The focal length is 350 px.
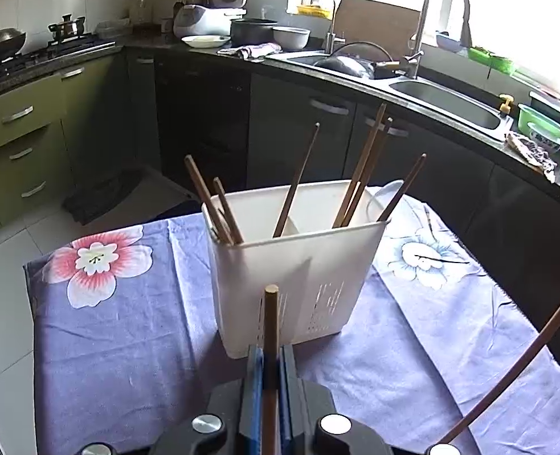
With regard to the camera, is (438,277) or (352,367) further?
(438,277)

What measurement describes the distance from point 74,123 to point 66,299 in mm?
1495

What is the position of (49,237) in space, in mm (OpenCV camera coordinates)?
(-1151, 19, 1488)

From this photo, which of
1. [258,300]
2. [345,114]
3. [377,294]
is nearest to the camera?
[258,300]

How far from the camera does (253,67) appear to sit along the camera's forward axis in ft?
3.586

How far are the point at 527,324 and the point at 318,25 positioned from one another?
151.2 cm

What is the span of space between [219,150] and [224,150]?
37mm

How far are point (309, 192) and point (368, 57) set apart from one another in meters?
1.194

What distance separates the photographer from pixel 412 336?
37.4 cm

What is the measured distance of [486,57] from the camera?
105.7 centimetres

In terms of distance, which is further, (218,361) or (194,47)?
(194,47)

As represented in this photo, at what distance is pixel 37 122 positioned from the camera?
1.257 meters

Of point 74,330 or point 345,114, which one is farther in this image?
point 345,114

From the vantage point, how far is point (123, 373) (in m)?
0.304

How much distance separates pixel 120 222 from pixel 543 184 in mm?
1712

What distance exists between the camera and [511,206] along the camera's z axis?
0.742 meters

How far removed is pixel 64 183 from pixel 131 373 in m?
1.698

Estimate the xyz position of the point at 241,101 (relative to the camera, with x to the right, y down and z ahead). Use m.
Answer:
(-0.136, -0.460, 1.213)

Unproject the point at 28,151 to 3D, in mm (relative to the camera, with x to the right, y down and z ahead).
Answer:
(-1198, -407, 1346)

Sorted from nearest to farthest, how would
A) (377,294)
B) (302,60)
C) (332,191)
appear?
(332,191) → (377,294) → (302,60)

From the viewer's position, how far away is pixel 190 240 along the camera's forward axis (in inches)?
18.53

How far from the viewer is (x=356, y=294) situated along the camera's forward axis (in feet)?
1.078

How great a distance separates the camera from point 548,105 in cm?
87.7
